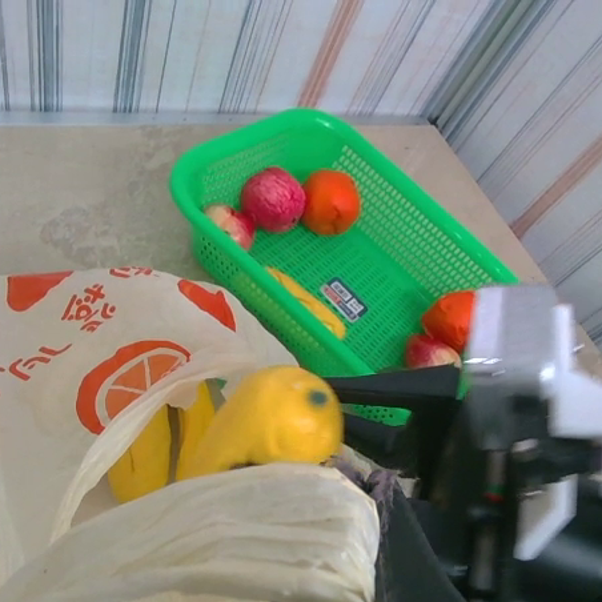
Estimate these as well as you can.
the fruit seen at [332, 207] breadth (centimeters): 6.2
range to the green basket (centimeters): 64.9
